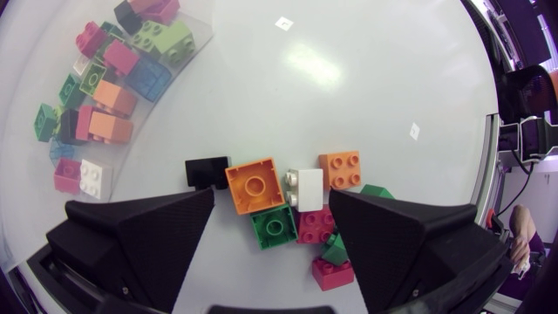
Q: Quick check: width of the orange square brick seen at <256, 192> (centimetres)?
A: 3.1 cm
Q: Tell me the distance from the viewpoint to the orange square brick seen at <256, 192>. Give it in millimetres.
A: 125 mm
